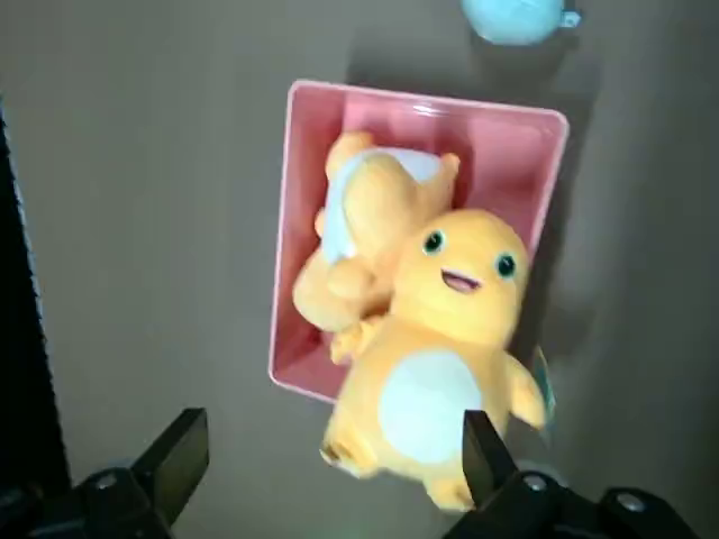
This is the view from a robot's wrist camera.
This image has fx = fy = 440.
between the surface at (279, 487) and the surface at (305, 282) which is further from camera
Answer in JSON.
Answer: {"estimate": "surface at (279, 487)"}
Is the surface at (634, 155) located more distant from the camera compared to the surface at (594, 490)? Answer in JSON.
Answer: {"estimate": false}
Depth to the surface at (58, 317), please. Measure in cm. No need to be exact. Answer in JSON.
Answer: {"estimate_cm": 74}
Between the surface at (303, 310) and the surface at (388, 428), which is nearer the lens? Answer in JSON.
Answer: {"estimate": "surface at (388, 428)"}
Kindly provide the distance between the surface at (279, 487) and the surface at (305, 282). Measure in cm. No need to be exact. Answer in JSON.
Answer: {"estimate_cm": 41}
